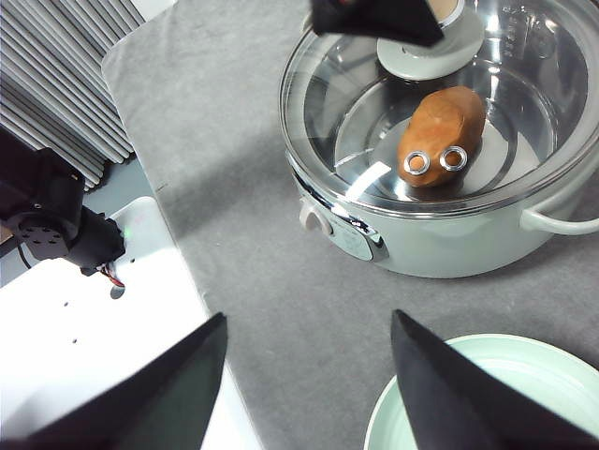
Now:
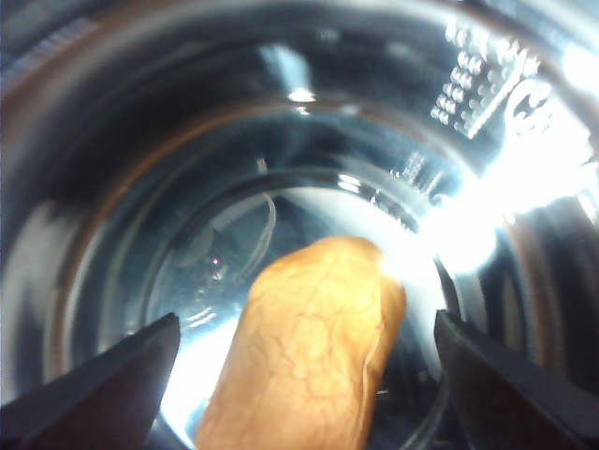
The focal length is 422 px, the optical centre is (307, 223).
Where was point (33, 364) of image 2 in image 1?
[329, 150]
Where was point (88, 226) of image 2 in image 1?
[350, 110]
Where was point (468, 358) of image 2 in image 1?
on the gripper
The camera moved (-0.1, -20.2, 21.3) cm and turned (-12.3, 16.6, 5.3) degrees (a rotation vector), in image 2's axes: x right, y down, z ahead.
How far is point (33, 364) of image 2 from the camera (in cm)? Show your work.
In image 1: (329, 150)
Lens distortion: small
With the camera's turn undone = (329, 150) rotated by (12.3, -16.6, -5.3) degrees = (190, 51)
Disparity in y = 51 - 364 = -313 px
Pixels from centre = 51 - 223 = -172 px
Depth = (focal length * move down - pixels from centre * move ahead) / disparity = (422 * (-20.2) - (-172) * 21.3) / (-313) = (-8524.4 - (-3663.6)) / (-313) = -4860.8 / (-313) = 15.5 cm
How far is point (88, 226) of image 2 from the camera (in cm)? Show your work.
In image 1: (350, 110)
Lens distortion: small
With the camera's turn undone = (350, 110) rotated by (12.3, -16.6, -5.3) degrees = (208, 4)
Disparity in y = 4 - 226 = -222 px
Pixels from centre = 4 - 223 = -219 px
Depth = (focal length * move down - pixels from centre * move ahead) / disparity = (422 * (-20.2) - (-219) * 21.3) / (-222) = (-8524.4 - (-4664.7)) / (-222) = -3859.7 / (-222) = 17.4 cm
